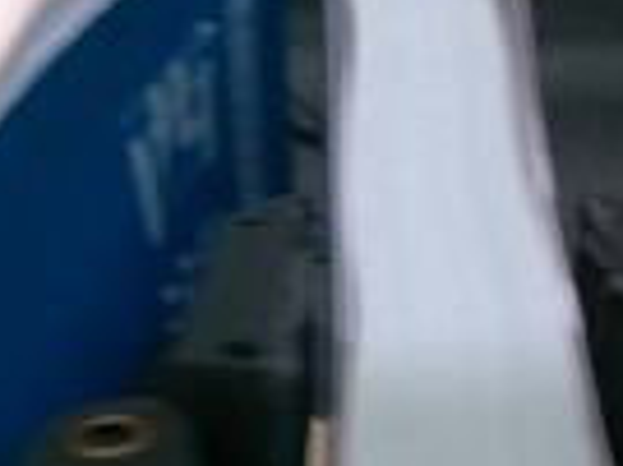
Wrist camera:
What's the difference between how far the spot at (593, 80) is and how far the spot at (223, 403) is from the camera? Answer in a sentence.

Along the optical axis, the spot at (593, 80) is offset behind the spot at (223, 403) by 5.0 ft.

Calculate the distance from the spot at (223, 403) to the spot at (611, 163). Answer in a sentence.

The real-world distance between the spot at (223, 403) and the spot at (611, 163) is approximately 4.7 ft.

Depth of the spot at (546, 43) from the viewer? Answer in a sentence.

The distance between the lens and the spot at (546, 43) is 5.6 ft.

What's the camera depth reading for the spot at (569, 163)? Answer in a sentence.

The distance between the lens and the spot at (569, 163) is 4.8 ft.

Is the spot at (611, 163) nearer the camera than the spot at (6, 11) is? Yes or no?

no

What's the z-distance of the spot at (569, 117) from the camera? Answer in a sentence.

Relative to the camera, the spot at (569, 117) sits at a depth of 5.0 ft.

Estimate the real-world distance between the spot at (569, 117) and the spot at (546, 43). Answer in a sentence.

The vector from the spot at (569, 117) to the spot at (546, 43) has a length of 0.7 ft.

